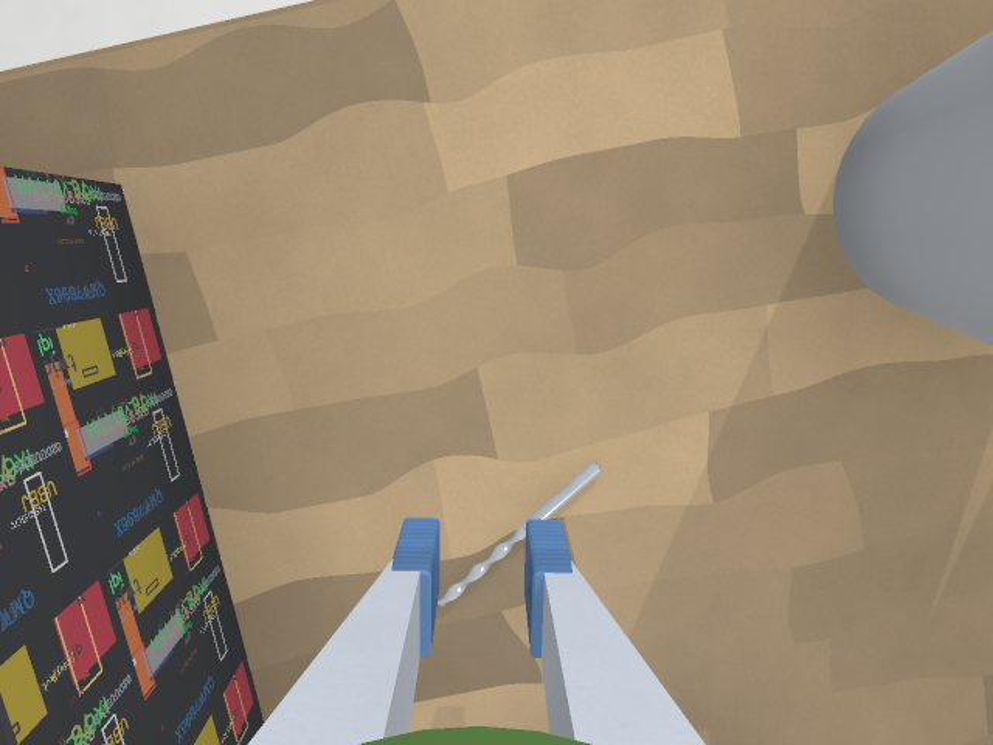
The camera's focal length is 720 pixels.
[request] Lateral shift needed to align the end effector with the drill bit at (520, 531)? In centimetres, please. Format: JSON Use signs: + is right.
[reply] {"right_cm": 1.1}
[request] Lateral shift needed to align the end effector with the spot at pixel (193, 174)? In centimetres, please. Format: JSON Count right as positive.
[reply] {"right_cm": -7.6}
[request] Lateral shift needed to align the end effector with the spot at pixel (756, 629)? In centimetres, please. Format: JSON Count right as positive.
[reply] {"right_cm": 8.1}
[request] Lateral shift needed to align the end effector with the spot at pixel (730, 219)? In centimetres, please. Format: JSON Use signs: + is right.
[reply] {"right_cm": 6.6}
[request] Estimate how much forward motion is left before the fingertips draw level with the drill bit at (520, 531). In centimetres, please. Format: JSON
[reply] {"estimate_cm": 3.5}
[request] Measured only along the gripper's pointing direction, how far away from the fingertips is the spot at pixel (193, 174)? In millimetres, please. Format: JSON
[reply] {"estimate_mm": 38}
